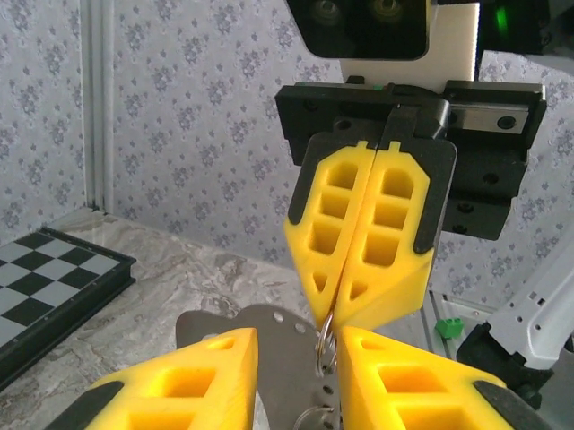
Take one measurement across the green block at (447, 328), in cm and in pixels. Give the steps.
True span ≈ 4.5 cm
Endpoints: (436, 329), (463, 327)
Span in pixels = √((463 − 436)² + (329 − 327)²) = 27 px
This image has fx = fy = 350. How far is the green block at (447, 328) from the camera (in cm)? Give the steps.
Depth = focal length × true span / span in pixels = 350 × 4.5 / 27 = 58.3 cm
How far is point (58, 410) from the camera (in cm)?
37.3
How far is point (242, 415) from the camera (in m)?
0.074
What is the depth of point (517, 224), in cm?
66.7
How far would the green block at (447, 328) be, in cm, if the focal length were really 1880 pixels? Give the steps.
Depth = focal length × true span / span in pixels = 1880 × 4.5 / 27 = 313.3 cm
